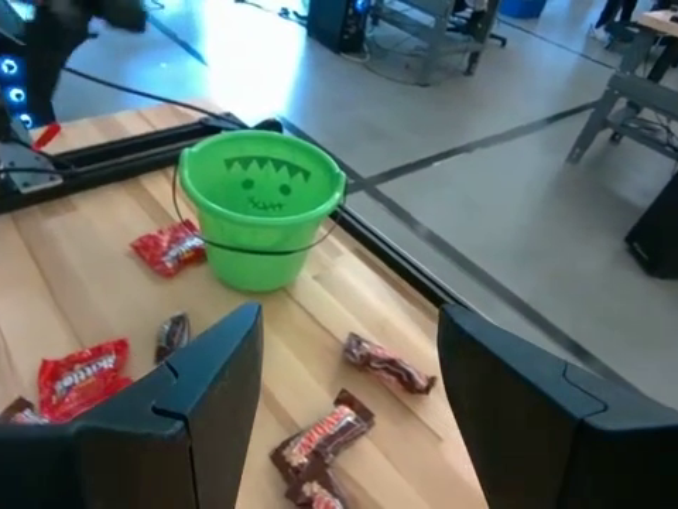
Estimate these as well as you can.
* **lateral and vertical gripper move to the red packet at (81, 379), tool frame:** left 8.6 inches, down 7.5 inches
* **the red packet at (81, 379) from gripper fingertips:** 14.8 inches
